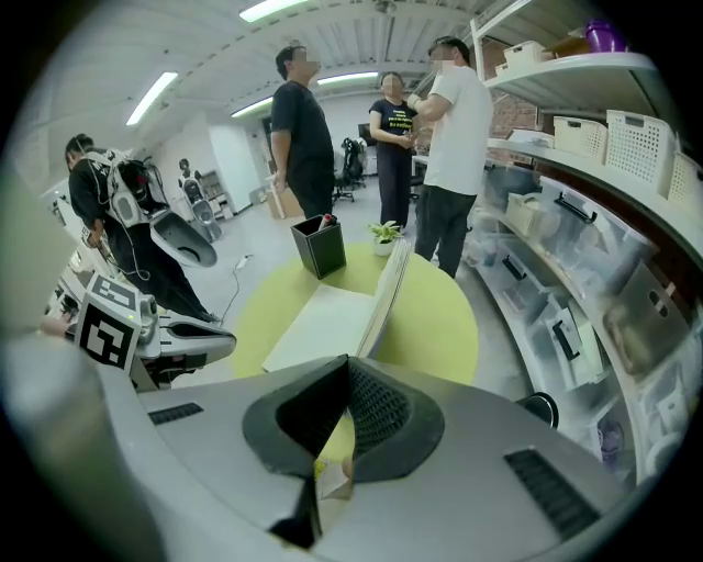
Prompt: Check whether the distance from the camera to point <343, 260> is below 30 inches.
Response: yes

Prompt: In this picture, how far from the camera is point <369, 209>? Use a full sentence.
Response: Along the camera's viewing axis, point <369, 209> is 103.5 inches out.

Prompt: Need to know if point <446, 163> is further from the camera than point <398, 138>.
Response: no

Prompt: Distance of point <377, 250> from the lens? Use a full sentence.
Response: The depth of point <377, 250> is 17.0 inches.

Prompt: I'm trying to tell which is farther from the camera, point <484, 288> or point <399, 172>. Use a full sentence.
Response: Of point <484, 288> and point <399, 172>, the one farther from the camera is point <399, 172>.

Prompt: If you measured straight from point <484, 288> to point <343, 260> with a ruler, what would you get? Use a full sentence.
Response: The distance from point <484, 288> to point <343, 260> is 50.8 inches.

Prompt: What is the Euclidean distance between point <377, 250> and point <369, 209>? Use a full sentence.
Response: The Euclidean distance from point <377, 250> to point <369, 209> measures 96.8 inches.

